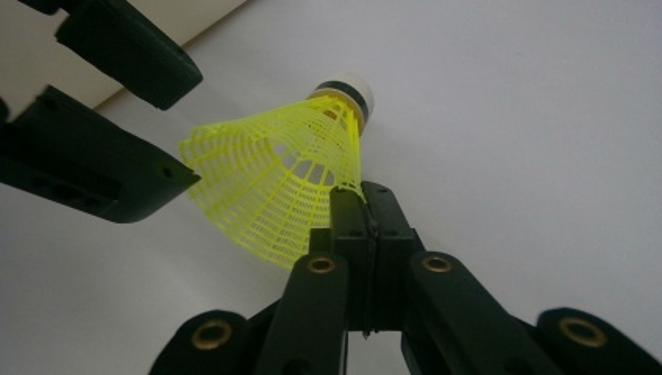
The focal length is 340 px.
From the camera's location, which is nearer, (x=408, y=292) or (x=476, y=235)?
(x=408, y=292)

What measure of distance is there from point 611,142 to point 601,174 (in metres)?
0.023

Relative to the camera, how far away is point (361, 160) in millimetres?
179

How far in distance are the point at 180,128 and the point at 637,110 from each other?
25.8cm

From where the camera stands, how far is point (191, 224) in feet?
0.542

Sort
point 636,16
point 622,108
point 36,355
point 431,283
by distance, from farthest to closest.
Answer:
point 636,16 → point 622,108 → point 36,355 → point 431,283

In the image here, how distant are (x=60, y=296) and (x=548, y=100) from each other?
26.9 cm

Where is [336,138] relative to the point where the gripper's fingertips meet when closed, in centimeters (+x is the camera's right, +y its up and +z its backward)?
(-0.7, 2.4, -0.9)

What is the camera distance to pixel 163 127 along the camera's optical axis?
0.198 metres

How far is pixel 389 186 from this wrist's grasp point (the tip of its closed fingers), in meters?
0.062

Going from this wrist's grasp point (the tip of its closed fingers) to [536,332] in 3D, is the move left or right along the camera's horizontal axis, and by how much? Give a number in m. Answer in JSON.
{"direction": "right", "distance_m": 0.026}

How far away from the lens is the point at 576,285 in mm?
143

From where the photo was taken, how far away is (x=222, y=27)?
24.1 centimetres

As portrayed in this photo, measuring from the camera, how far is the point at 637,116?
0.185 m

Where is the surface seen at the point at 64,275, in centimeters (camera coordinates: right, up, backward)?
(-12.2, -4.1, -15.5)

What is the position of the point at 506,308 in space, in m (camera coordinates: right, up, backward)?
(0.073, -0.050, -0.139)

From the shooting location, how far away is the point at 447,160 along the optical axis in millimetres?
176

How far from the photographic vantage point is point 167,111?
20.4cm

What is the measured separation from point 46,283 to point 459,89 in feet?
0.771

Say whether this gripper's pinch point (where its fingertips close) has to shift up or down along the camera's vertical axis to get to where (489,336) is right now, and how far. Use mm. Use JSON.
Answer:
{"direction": "down", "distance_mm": 16}

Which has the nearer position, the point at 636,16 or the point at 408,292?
the point at 408,292

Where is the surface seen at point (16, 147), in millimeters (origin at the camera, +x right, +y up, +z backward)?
(-64, 8, -69)

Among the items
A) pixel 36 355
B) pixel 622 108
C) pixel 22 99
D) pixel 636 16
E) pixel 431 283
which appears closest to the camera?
pixel 431 283

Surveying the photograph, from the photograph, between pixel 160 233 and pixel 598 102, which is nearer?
pixel 160 233

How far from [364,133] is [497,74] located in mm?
93

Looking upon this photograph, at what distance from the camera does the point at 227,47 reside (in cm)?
23.0

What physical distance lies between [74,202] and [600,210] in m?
0.204
